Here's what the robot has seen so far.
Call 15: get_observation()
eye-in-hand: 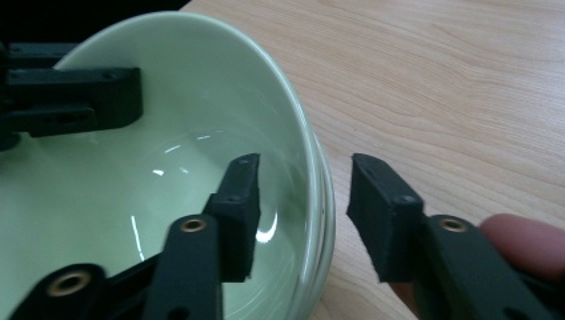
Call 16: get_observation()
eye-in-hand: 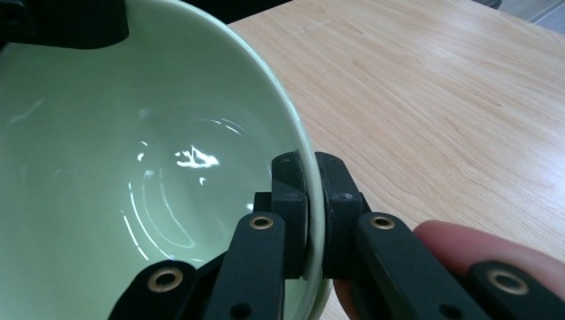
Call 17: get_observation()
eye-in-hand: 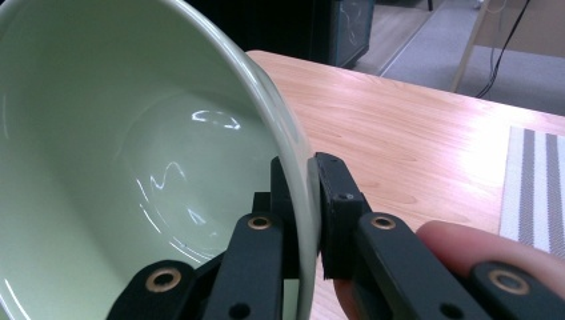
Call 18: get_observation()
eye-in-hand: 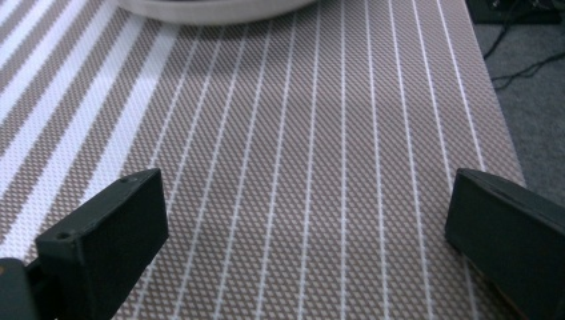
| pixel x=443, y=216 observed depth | 3.9 in. |
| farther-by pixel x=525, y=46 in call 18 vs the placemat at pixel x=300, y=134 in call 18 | 36.4 in. |
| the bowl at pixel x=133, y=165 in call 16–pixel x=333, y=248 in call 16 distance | 4.8 in. |
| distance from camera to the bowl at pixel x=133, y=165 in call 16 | 6.0 in. |
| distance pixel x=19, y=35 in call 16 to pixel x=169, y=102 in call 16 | 2.8 in. |
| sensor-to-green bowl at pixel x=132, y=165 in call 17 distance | 6.4 in. |
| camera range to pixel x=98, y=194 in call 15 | 5.3 in. |
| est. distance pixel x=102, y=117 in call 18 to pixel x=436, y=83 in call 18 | 6.0 in. |
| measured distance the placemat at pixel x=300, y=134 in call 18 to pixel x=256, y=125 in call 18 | 0.8 in. |
